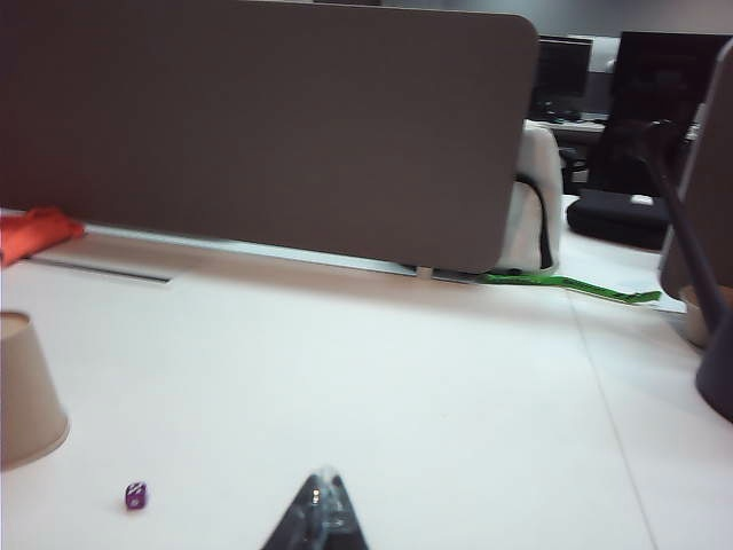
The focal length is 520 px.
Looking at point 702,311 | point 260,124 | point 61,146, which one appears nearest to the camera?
point 702,311

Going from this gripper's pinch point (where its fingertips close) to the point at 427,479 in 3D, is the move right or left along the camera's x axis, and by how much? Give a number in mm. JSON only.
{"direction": "right", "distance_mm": 49}

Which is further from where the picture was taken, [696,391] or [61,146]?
[61,146]

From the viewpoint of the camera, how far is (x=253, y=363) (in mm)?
510

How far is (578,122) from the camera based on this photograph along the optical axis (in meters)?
3.510

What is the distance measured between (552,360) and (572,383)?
4.3 centimetres

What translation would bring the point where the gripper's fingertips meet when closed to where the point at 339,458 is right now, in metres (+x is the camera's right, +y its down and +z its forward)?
(-0.016, 0.103, 0.299)

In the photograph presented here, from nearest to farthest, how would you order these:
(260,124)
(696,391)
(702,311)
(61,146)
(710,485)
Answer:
(710,485) < (696,391) < (702,311) < (260,124) < (61,146)

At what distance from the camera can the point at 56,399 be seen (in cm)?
39.8

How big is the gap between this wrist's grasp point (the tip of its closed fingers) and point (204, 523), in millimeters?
284

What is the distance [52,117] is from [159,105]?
0.178 metres

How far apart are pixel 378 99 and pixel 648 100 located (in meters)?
2.541

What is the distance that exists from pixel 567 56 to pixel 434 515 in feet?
12.197

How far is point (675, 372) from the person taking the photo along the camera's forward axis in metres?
0.548

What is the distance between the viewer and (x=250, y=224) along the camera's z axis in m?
0.760

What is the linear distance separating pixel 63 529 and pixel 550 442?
0.353m

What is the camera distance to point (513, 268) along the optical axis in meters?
0.764

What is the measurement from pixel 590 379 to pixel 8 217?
84.6cm

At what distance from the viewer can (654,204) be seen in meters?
1.054

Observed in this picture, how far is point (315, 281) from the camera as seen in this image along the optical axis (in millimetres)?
715

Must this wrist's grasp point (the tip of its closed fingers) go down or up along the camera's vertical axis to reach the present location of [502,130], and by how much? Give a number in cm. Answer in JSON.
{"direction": "up", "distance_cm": 21.3}

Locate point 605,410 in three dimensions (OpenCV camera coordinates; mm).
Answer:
(211, 125, 477)

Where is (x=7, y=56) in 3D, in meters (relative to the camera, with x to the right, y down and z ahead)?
(-0.518, -0.307, 0.735)

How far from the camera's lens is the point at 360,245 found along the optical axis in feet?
2.421

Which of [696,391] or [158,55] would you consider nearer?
[696,391]

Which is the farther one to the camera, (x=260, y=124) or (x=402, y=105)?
(x=260, y=124)

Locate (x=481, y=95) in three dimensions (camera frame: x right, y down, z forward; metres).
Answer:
(0.131, -0.214, 0.629)
